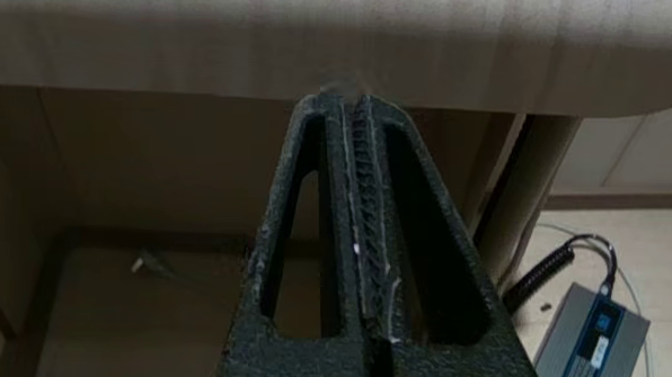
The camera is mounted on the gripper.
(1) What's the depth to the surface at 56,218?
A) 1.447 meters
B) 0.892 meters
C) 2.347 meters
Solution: B)
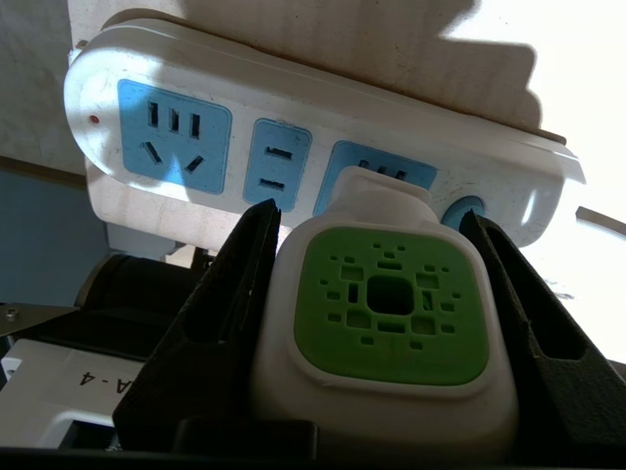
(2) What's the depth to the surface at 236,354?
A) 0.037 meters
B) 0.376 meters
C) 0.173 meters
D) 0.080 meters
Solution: D)
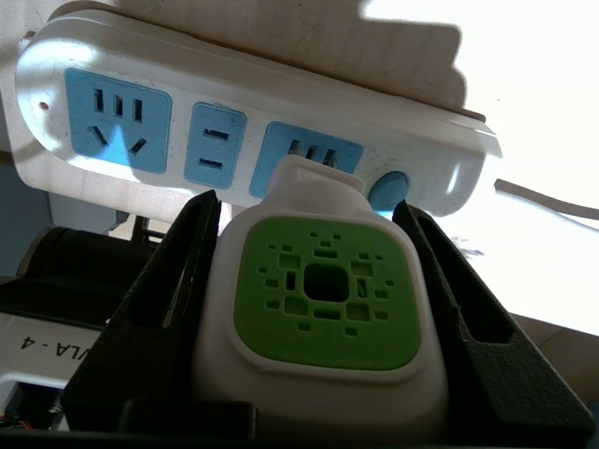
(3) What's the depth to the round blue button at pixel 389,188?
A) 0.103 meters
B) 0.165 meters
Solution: B)
